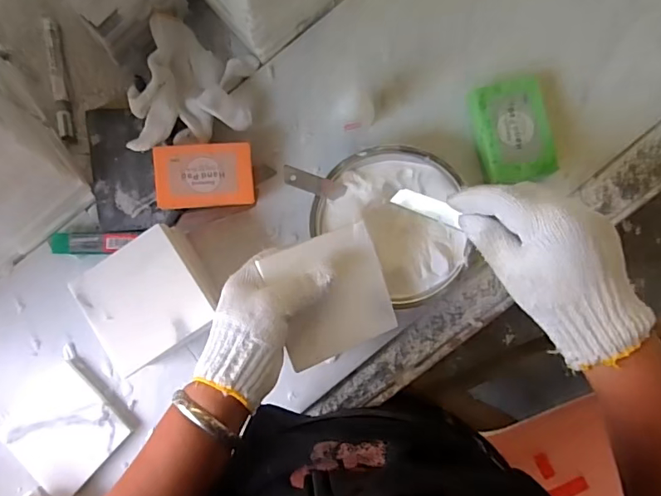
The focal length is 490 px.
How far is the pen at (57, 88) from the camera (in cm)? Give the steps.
Opposite edges: (50, 19), (69, 144)
True size across the view ≈ 14.2 cm
Size in the image = √((69 − 50)² + (144 − 19)²) = 126 px
Distance = focal length × true size ÷ size in the image = 490 × 14.2 ÷ 126 = 55.2 cm
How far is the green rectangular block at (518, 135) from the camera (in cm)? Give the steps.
Opposite edges: (501, 79), (524, 182)
True size across the view ≈ 10.2 cm
Size in the image = √((524 − 501)² + (182 − 79)²) = 106 px
Distance = focal length × true size ÷ size in the image = 490 × 10.2 ÷ 106 = 47.2 cm
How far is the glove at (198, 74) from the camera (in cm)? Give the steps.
Opposite edges: (154, 12), (154, 147)
True size across the view ≈ 13.8 cm
Size in the image = 147 − 12 = 135 px
Distance = focal length × true size ÷ size in the image = 490 × 13.8 ÷ 135 = 50.1 cm
